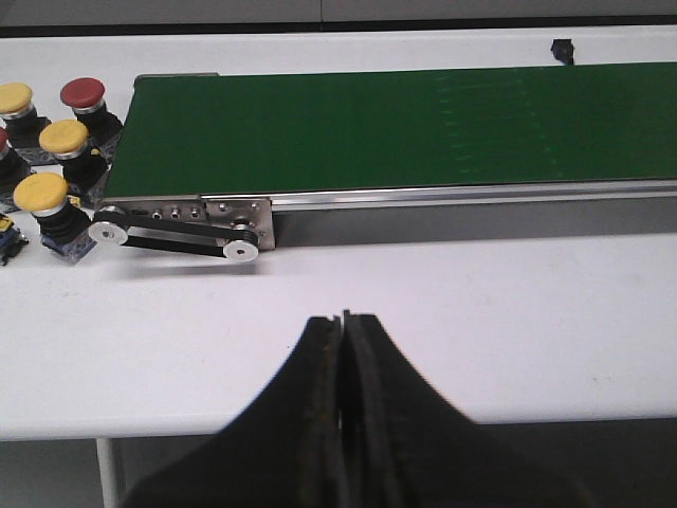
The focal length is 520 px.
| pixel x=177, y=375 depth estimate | 0.385m |
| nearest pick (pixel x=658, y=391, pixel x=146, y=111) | Pixel x=658, y=391 |
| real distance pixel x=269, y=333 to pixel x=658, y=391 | 0.289m |
